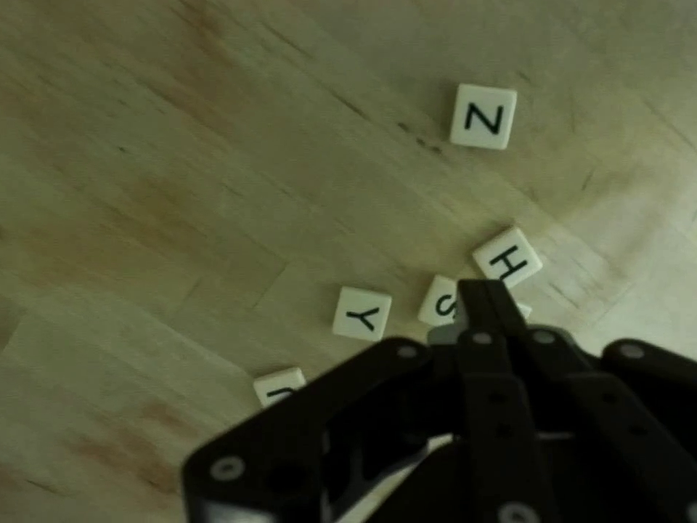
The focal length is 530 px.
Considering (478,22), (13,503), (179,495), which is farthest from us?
(13,503)

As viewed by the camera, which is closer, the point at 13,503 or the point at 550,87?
the point at 550,87

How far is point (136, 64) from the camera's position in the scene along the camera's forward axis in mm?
170

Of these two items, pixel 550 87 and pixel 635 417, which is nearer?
pixel 635 417

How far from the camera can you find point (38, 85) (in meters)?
0.172

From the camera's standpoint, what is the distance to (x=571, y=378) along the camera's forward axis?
0.333ft

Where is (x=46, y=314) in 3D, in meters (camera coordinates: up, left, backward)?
(-0.019, 0.109, -0.200)

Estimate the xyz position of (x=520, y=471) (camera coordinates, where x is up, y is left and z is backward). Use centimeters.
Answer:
(-3.0, -2.5, -7.4)

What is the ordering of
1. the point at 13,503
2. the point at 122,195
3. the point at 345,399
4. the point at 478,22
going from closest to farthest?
1. the point at 345,399
2. the point at 478,22
3. the point at 122,195
4. the point at 13,503

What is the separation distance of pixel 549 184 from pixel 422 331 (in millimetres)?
71

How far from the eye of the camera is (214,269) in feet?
0.634

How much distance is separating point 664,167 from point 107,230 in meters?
0.193

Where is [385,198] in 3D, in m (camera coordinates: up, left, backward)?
(0.022, -0.013, -0.183)

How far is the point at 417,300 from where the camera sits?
0.196 m

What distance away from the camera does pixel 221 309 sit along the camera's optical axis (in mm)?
199

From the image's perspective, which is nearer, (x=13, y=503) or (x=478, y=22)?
(x=478, y=22)

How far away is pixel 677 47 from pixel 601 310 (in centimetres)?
9.3

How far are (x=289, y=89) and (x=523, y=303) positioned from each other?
112 millimetres

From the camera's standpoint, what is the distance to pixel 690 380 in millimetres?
105

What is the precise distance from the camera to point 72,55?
16.9 centimetres

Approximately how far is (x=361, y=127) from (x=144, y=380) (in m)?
0.126

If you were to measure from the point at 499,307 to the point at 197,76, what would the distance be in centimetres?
11.6

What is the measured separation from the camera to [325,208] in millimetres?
185
